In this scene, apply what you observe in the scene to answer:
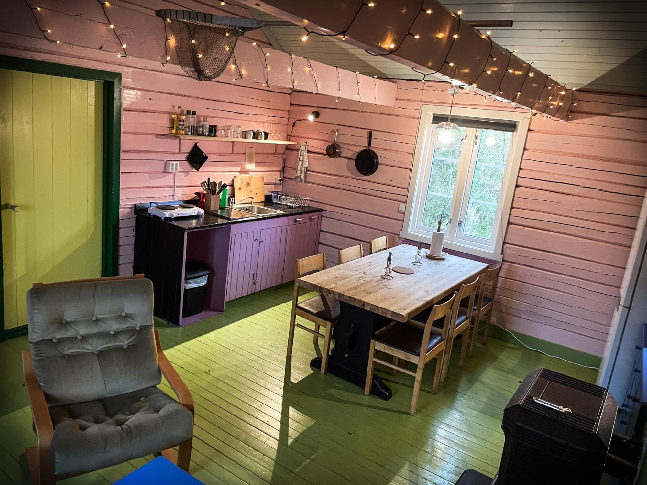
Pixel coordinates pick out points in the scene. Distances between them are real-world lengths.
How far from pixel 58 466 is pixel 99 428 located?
21cm

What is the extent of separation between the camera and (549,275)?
470cm

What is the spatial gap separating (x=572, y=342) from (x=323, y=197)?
3038 millimetres

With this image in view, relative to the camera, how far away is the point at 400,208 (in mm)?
5445

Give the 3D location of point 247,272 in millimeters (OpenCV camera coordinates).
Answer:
(-772, 308, 5098)

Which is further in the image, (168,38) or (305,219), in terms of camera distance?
(305,219)

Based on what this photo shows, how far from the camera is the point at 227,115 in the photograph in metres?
5.17

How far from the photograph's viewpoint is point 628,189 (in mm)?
4293

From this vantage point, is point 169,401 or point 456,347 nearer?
point 169,401

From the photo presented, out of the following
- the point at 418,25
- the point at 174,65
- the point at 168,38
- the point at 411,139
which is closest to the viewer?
the point at 418,25

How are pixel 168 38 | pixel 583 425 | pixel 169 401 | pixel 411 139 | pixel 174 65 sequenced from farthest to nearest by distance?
pixel 411 139, pixel 174 65, pixel 168 38, pixel 169 401, pixel 583 425

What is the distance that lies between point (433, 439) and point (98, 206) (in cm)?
321

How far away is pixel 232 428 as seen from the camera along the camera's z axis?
10.1 feet

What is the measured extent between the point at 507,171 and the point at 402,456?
297 cm

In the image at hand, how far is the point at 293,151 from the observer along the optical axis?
6117 millimetres

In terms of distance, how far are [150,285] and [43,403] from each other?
32.3 inches

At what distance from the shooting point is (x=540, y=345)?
15.9 ft

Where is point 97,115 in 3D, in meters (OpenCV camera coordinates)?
(-1.82, -1.03, 4.05)

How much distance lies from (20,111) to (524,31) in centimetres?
362

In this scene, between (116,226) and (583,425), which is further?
(116,226)

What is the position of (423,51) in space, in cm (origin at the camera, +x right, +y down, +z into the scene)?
(46, -88, 232)

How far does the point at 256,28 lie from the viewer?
245 centimetres

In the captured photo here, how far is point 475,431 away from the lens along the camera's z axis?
339cm
